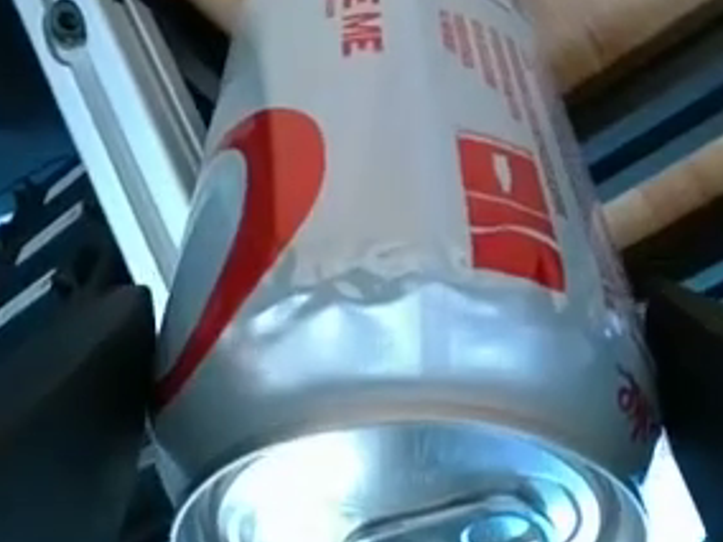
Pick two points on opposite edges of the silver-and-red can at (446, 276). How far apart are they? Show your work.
Actual span ≈ 5.3 cm
Edges: (174, 276), (622, 276)
Span in the image = 622 − 174 = 448 px
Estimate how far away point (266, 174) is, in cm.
10.1
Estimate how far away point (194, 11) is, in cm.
19.1
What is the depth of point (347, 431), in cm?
7.8
